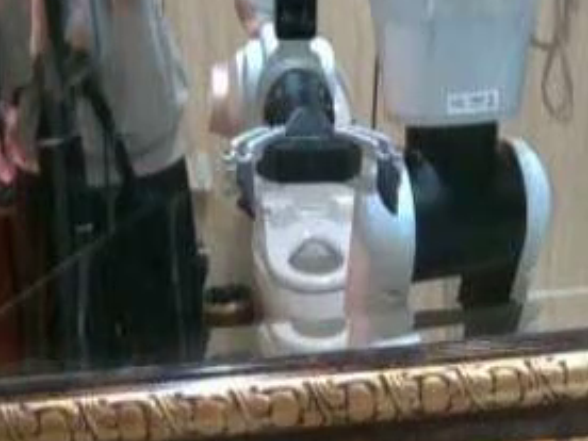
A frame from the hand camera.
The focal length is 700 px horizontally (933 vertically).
Question: Guess how far the spot at (131, 3) is from the lens.
Answer: Approx. 1301 millimetres

Question: Roughly how far is the spot at (501, 101) from the spot at (550, 356) in the actual scene?
Answer: Approx. 512 millimetres

Question: Tell me if the spot at (324, 88) is nearer to the camera than 1000 millimetres.
Answer: Yes

Question: the spot at (454, 241) or the spot at (550, 356) nearer to camera
Answer: The spot at (550, 356)

Question: Which of the two, the spot at (501, 101) or the spot at (148, 82), is further from the camera?
Answer: The spot at (148, 82)

Question: how far away is the spot at (131, 139) from the camera in this shot
Answer: Approx. 1341 millimetres

